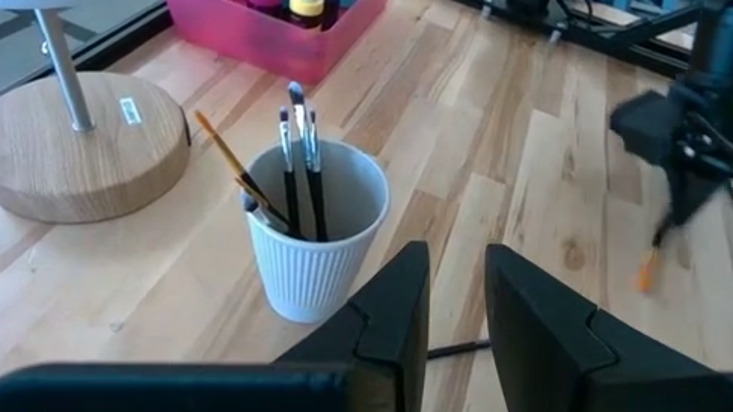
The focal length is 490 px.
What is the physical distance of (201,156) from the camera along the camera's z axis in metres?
0.431

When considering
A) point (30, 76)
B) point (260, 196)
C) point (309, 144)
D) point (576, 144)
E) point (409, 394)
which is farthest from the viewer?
point (576, 144)

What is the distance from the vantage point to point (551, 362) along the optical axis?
0.213ft

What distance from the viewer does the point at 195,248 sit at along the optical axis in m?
0.370

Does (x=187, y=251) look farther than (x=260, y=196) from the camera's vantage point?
Yes

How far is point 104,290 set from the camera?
0.340m

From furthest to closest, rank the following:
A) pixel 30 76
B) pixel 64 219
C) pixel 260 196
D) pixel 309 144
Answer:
pixel 30 76
pixel 64 219
pixel 309 144
pixel 260 196

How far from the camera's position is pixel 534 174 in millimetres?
479

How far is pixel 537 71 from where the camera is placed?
0.614 m

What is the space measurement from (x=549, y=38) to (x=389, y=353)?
0.715 metres

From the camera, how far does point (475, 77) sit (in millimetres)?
579

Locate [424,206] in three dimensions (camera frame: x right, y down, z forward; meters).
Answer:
(0.052, 0.000, 0.430)

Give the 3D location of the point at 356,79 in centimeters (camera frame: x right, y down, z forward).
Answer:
(-1.0, -14.1, 54.1)

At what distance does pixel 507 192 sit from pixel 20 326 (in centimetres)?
38.1

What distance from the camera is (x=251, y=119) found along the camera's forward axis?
1.542 feet

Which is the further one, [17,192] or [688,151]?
[688,151]

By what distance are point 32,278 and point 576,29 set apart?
688 mm

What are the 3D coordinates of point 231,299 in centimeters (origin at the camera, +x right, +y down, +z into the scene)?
(-9.2, 6.4, 34.8)

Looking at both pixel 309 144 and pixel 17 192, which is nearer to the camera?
pixel 309 144

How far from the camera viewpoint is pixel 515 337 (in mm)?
80

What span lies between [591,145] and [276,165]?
38.6 centimetres

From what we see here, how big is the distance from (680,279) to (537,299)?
42.9 centimetres
